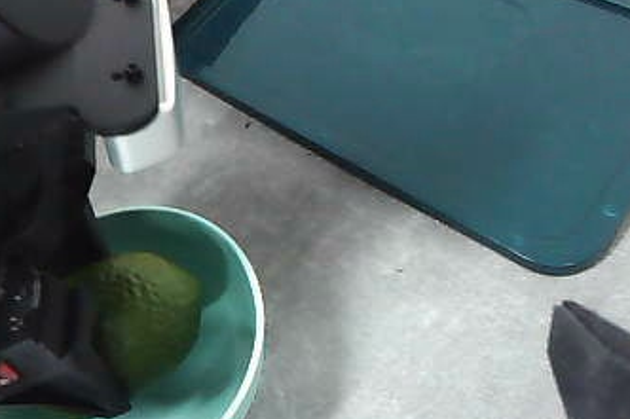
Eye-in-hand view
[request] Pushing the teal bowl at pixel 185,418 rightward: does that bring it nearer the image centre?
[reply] Yes.
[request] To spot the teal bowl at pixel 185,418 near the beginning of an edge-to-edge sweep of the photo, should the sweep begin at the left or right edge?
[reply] Left.
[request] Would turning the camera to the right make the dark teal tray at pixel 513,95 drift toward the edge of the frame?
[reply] No.
